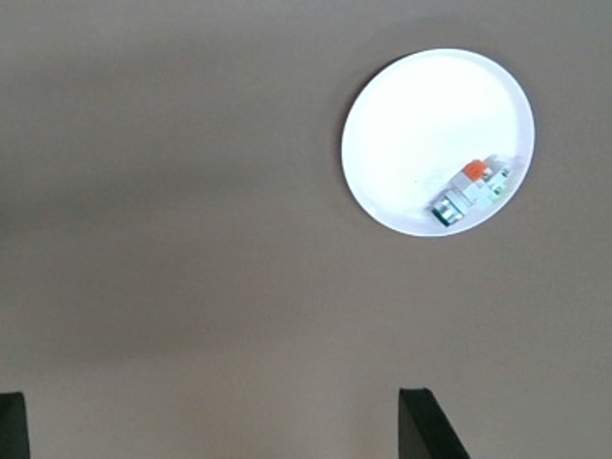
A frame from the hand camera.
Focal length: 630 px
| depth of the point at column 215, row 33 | 22.0 inches |
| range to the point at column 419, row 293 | 26.8 inches |
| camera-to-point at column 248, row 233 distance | 25.0 inches |
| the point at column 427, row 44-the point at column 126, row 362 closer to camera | The point at column 427, row 44 |
